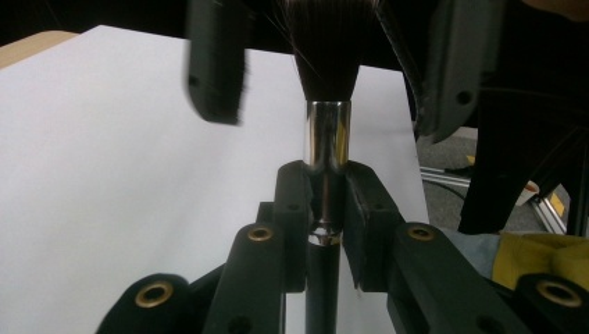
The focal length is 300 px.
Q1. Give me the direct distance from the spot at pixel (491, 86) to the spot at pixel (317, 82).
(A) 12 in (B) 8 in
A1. A

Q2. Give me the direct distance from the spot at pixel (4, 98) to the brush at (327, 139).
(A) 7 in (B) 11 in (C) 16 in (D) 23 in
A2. C

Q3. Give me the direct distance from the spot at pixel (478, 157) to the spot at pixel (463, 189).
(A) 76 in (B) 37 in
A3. B

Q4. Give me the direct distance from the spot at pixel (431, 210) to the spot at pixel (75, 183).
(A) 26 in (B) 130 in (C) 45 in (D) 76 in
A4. C

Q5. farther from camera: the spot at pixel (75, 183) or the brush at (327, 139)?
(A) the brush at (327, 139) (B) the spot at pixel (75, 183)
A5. B

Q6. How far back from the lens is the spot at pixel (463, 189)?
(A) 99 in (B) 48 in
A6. B

